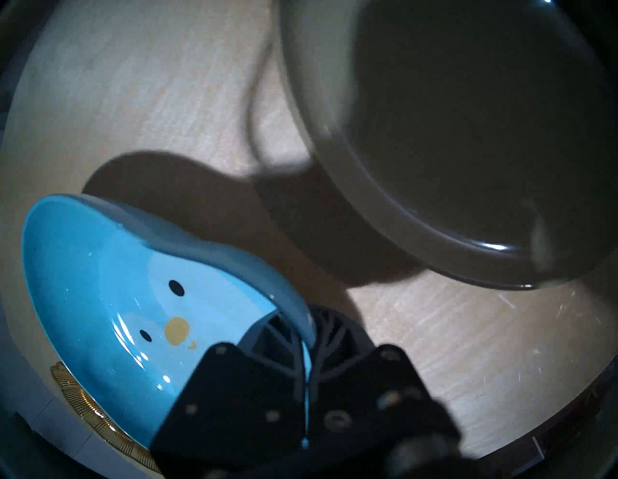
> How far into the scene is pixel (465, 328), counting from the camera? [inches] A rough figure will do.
~5 in
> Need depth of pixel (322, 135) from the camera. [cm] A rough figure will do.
~8 cm
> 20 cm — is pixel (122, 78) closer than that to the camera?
Yes
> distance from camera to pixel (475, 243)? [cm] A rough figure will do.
~10 cm
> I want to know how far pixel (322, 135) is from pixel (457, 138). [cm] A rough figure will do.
~6 cm
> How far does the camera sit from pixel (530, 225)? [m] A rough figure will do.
~0.09 m
